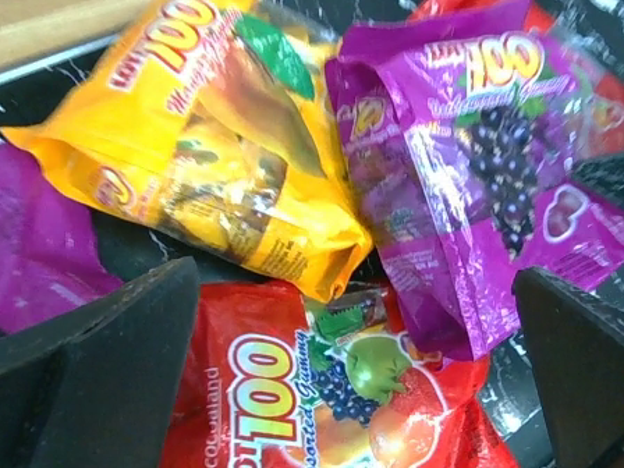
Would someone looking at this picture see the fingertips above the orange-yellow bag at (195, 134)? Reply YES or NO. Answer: NO
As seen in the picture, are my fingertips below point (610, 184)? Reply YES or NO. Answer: YES
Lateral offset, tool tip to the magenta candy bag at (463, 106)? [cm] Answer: Right by 4.9 centimeters
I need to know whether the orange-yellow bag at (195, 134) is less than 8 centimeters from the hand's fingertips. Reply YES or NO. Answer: NO
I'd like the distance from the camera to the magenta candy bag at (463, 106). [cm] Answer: 26.9 centimeters
